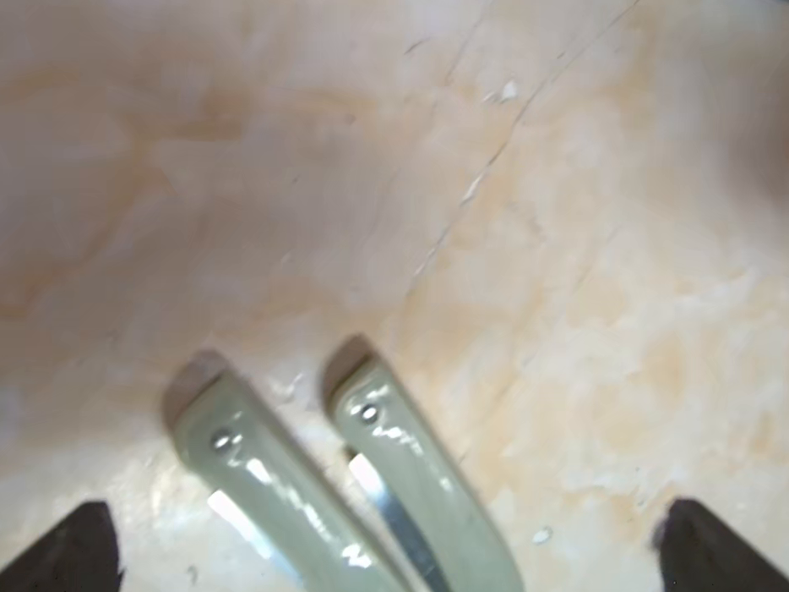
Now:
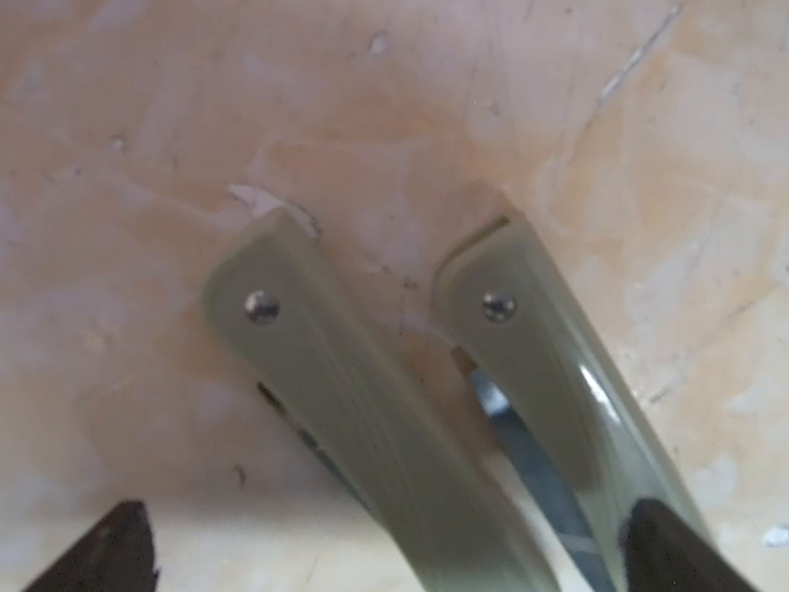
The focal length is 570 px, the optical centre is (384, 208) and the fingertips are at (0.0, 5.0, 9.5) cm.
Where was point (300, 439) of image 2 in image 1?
[242, 533]
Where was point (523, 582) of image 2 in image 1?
out of view
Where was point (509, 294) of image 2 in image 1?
[374, 404]
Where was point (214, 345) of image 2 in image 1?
[182, 474]
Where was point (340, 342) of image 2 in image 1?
[274, 454]
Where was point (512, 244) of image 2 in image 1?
[373, 372]
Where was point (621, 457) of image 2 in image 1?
[448, 502]
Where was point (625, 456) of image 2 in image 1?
[450, 500]
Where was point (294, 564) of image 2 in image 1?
out of view
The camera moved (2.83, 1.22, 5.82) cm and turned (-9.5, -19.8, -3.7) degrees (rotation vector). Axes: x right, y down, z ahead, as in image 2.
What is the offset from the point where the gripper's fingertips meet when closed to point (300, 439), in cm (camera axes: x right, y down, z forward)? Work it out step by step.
Match in image 1: (242, 533)
Lens distortion: small
Corrected for the turn = (242, 533) rotated by (9.5, 19.8, 3.7) degrees = (430, 407)
Shift in x = 430 - 300 = 130 px
Pixels from centre = 430 - 384 = 46 px
Depth = (focal length × move right - pixels from centre × move ahead) / shift = (570 × 2.83 - 46 × 5.82) / 130 = (1613.1 - 267.72) / 130 = 1345.38 / 130 = 10.3 cm
Right of the camera ≈ -1.5 cm
Down from the camera ≈ 3.9 cm
Offset = (right, down, depth) - fingertips = (-1.5, 3.9, 10.3) - (0.0, 5.0, 9.5) = (-1.5, -1.1, 0.8) cm
Is that point where the fingertips would close? maybe
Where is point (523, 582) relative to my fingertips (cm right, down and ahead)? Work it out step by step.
Match in image 1: out of view, so can't triangulate
Estimated depth ≈ 10.7 cm
Right of the camera ≈ 2.6 cm
Down from the camera ≈ 6.6 cm
Offset = (right, down, depth) - fingertips = (2.6, 6.6, 10.7) - (0.0, 5.0, 9.5) = (2.6, 1.6, 1.2) cm
Is that point where the fingertips would close? no
